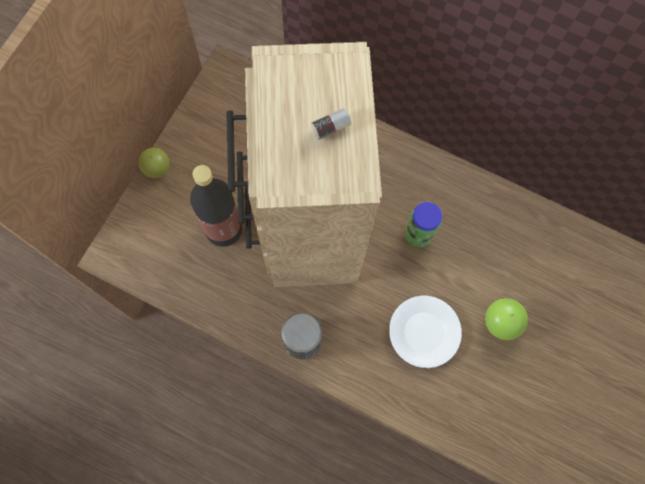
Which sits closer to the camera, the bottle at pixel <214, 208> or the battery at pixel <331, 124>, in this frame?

The battery.

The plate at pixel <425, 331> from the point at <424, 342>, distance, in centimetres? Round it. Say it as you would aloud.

Two centimetres.

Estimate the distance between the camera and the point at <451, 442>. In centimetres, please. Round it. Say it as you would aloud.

One hundred thirty-three centimetres.

